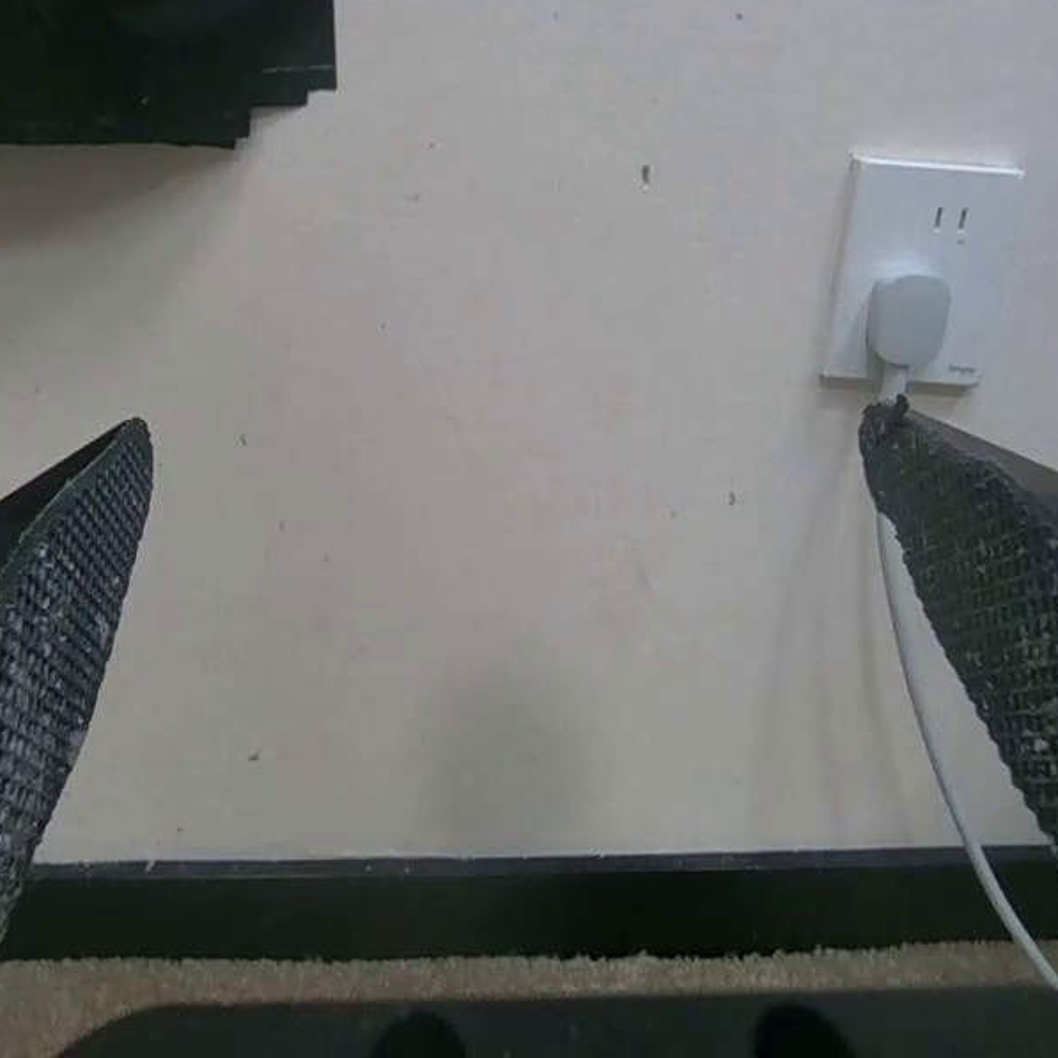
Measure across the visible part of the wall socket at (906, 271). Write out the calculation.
True size ~ 8.7 cm
Opposite edges: (842, 262), (1004, 285)
Apparent size = sqrt((1004 - 842)**2 + (285 - 262)**2) = 164 px
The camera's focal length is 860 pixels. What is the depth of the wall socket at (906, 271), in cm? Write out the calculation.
Distance = focal length * true size / apparent size = 860 * 8.7 / 164 = 45.6 cm
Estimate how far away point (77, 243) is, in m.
0.426
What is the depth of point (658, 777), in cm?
51.5
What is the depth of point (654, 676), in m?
0.497
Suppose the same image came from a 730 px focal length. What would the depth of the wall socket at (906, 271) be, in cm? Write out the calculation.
Distance = focal length * true size / apparent size = 730 * 8.7 / 164 = 38.7 cm
